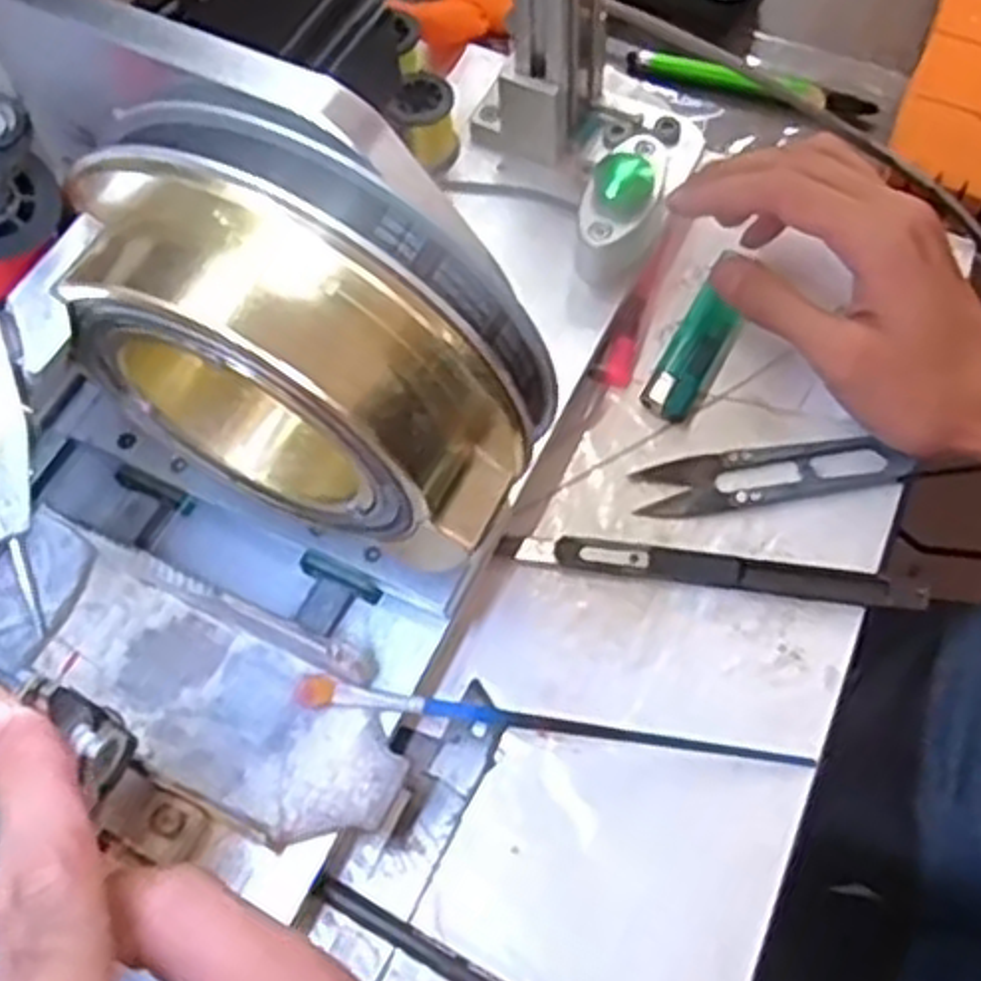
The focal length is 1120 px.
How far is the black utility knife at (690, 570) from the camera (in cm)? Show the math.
Edge pixels: (503, 546), (928, 597)
Actual span parallel to the image plane ≈ 15.0 cm
Span in pixels = √((928 - 503)² + (597 - 546)²) = 428 px
Distance = focal length · actual span / span in pixels = 1120 · 15.0 / 428 = 39.3 cm
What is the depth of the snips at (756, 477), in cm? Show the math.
Edge pixels: (639, 508), (917, 465)
Actual span parallel to the image plane ≈ 10.3 cm
Span in pixels = √((917 - 639)² + (508 - 465)²) = 281 px
Distance = focal length · actual span / span in pixels = 1120 · 10.3 / 281 = 41.1 cm
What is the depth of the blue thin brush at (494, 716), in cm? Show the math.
Edge pixels: (295, 693), (808, 757)
Actual span parallel to the image plane ≈ 16.4 cm
Span in pixels = √((808 - 295)² + (757 - 693)²) = 517 px
Distance = focal length · actual span / span in pixels = 1120 · 16.4 / 517 = 35.5 cm
